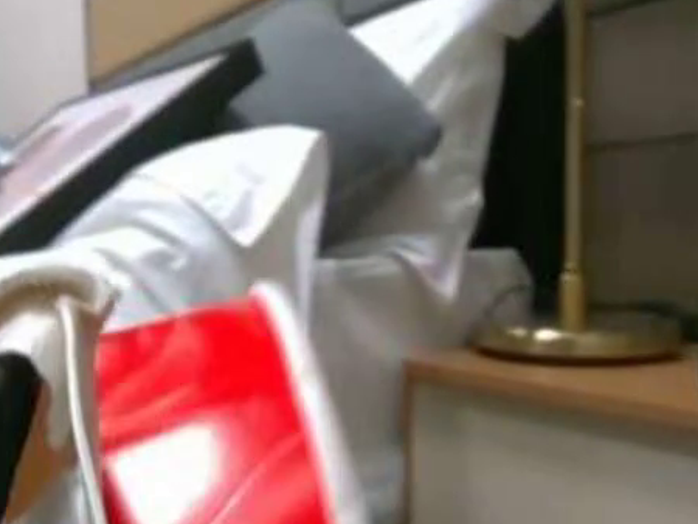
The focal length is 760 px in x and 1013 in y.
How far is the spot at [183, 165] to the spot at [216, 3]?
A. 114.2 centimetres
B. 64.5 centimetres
A.
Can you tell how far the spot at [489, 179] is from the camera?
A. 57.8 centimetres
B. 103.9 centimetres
B.
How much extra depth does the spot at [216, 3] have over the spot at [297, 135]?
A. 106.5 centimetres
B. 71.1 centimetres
A.
